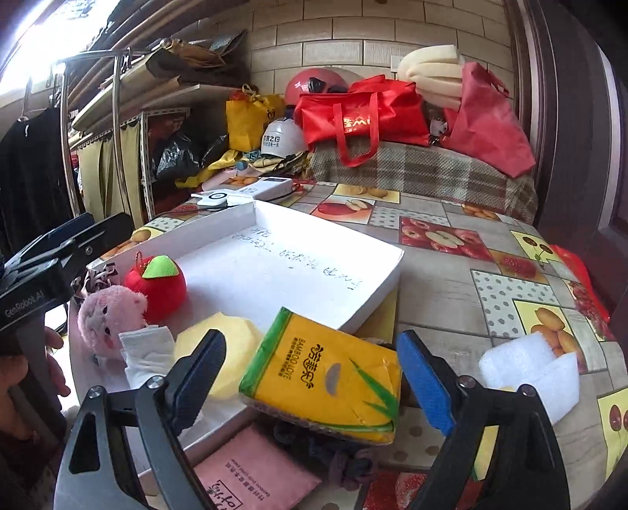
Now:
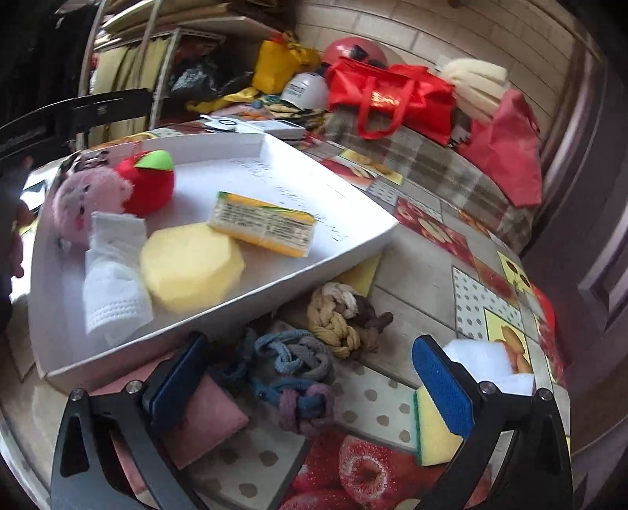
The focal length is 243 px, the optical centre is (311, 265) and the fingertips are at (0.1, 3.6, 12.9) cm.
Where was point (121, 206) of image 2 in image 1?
[141, 318]
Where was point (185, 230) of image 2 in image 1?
[206, 324]
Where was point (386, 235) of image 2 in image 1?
[398, 267]
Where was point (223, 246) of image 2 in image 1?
[245, 329]
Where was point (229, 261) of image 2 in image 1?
[254, 342]
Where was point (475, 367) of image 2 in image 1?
[514, 369]
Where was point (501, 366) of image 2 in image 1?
[540, 355]
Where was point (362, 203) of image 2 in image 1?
[364, 245]
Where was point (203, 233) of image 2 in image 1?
[223, 322]
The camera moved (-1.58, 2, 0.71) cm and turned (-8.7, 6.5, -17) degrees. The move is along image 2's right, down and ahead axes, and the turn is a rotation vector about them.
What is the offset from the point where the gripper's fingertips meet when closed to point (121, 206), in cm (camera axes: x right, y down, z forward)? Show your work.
Same point in image 1: (141, 318)
Lens distortion: too large to triangulate
Depth by eye ≈ 13.5 cm
Right of the camera ≈ -14.2 cm
Down from the camera ≈ -4.4 cm
Offset = (right, down, depth) - fingertips = (-14.2, -4.4, 13.5) - (0.1, 3.6, 12.9) = (-14.3, -8.0, 0.6) cm
Is that point where the fingertips would close? no
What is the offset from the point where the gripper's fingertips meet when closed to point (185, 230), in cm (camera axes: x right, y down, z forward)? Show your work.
Same point in image 1: (206, 324)
Lens distortion: too large to triangulate
Depth by eye ≈ 14.9 cm
Right of the camera ≈ -8.6 cm
Down from the camera ≈ -2.4 cm
Offset = (right, down, depth) - fingertips = (-8.6, -2.4, 14.9) - (0.1, 3.6, 12.9) = (-8.7, -6.0, 2.0) cm
Is that point where the fingertips would close? no
